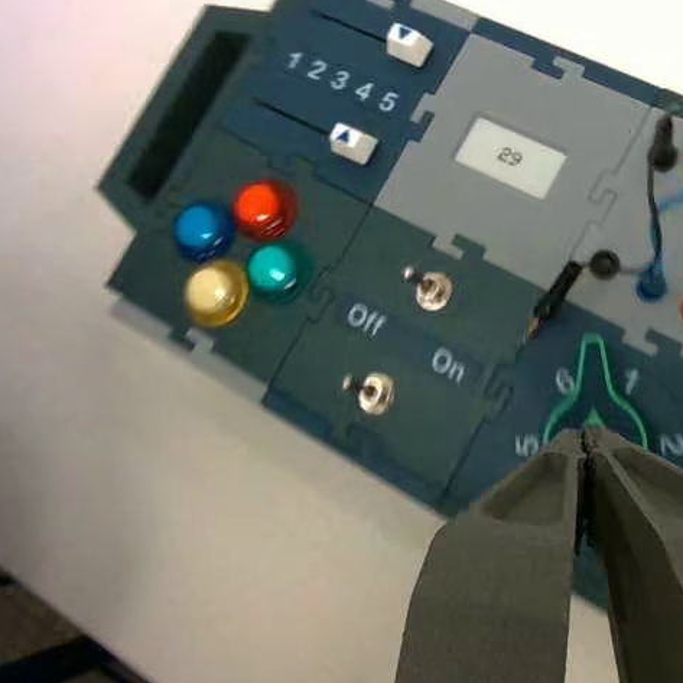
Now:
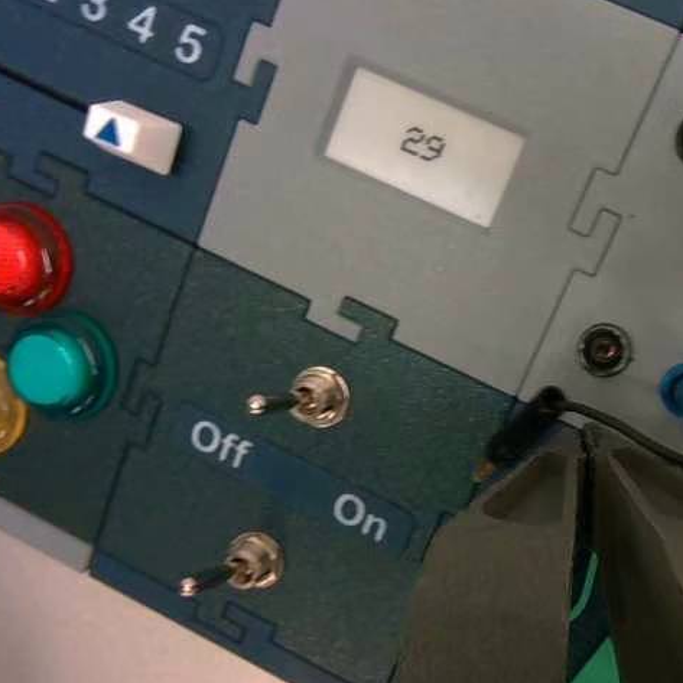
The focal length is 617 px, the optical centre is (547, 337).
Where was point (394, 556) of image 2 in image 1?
[465, 391]
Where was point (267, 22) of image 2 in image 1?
[433, 92]
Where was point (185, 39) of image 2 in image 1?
[386, 99]
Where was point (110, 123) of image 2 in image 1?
[345, 132]
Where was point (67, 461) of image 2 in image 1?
[264, 330]
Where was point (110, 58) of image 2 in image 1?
[343, 107]
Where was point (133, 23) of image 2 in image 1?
[358, 91]
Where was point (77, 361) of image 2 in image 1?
[289, 265]
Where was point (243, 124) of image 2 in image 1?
[411, 142]
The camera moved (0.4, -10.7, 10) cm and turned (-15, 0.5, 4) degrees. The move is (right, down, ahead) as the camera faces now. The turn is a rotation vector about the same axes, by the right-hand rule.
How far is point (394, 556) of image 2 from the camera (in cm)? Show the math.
Match in image 1: (465, 391)
Lens distortion: small
With the camera's turn undone = (465, 391) rotated by (15, -0.5, -4) degrees = (457, 234)
Shift in y = 234 - 556 = -322 px
Pixels from centre = 234 - 337 = -103 px
Depth = (focal length × move down - pixels from centre × move ahead) / shift = (617 × (-10.7) - (-103) × 10) / (-322) = (-6601.9 - (-1030)) / (-322) = -5571.9 / (-322) = 17.3 cm
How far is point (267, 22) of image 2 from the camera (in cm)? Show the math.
Match in image 1: (433, 92)
Lens distortion: small
With the camera's turn undone = (433, 92) rotated by (15, -0.5, -4) degrees = (383, -112)
Shift in y = -112 - 22 = -134 px
Pixels from centre = -112 - 337 = -449 px
Depth = (focal length × move down - pixels from centre × move ahead) / shift = (617 × (-10.7) - (-449) × 10) / (-134) = (-6601.9 - (-4490)) / (-134) = -2111.9 / (-134) = 15.8 cm
